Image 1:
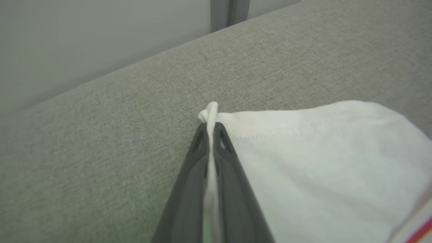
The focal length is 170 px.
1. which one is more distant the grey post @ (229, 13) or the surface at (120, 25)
The grey post @ (229, 13)
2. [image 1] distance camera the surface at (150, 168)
8.5 centimeters
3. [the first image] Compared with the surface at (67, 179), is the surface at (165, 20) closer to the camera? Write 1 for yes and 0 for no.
0
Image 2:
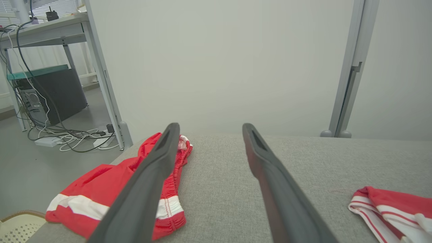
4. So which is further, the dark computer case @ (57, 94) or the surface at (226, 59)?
The dark computer case @ (57, 94)
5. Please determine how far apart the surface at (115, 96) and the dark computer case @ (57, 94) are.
120.7 centimeters
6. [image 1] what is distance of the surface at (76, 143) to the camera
9.3 centimeters
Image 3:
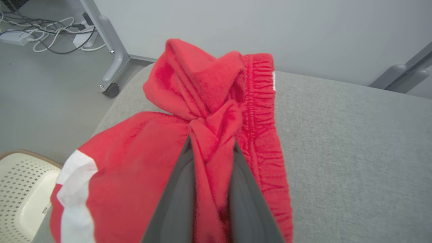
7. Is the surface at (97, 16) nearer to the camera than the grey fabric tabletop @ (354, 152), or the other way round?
The grey fabric tabletop @ (354, 152)
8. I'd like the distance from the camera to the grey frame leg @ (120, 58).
68.3 centimeters
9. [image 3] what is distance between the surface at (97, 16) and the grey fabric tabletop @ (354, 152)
81.7 centimeters
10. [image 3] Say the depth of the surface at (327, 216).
15.2 centimeters
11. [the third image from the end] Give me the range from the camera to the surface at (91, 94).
11.1 centimeters
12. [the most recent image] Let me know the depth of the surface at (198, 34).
53.0 centimeters
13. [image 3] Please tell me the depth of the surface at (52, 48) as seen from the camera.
86.3 centimeters
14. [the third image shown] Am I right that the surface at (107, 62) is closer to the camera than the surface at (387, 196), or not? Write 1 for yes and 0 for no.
0
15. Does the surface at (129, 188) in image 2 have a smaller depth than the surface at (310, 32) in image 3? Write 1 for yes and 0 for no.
1
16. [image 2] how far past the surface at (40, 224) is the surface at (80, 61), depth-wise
241.8 centimeters
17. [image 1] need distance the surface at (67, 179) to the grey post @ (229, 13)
45.3 centimeters
